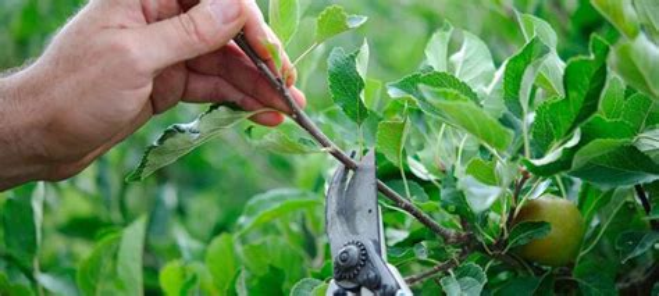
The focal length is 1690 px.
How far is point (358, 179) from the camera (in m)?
0.891
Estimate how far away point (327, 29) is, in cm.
92.9
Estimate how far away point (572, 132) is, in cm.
83.8
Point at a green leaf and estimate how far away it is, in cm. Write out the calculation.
Pixel: (185, 139)
Edge pixels: (127, 177), (253, 113)
Size in pixels = sqrt((253 - 127)**2 + (177 - 113)**2) = 141 px
Actual size ~ 7.7 cm
Depth = focal length * actual size / size in pixels = 1690 * 7.7 / 141 = 92.3 cm
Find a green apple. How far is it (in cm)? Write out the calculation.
Pixel: (559, 232)
Edge pixels: (548, 195), (558, 266)
Size in pixels = sqrt((558 - 548)**2 + (266 - 195)**2) = 72 px
Actual size ~ 4.0 cm
Depth = focal length * actual size / size in pixels = 1690 * 4.0 / 72 = 93.9 cm
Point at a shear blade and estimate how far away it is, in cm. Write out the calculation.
Pixel: (353, 206)
Edge pixels: (335, 255), (366, 154)
Size in pixels = sqrt((366 - 335)**2 + (255 - 154)**2) = 106 px
Actual size ~ 5.5 cm
Depth = focal length * actual size / size in pixels = 1690 * 5.5 / 106 = 87.7 cm
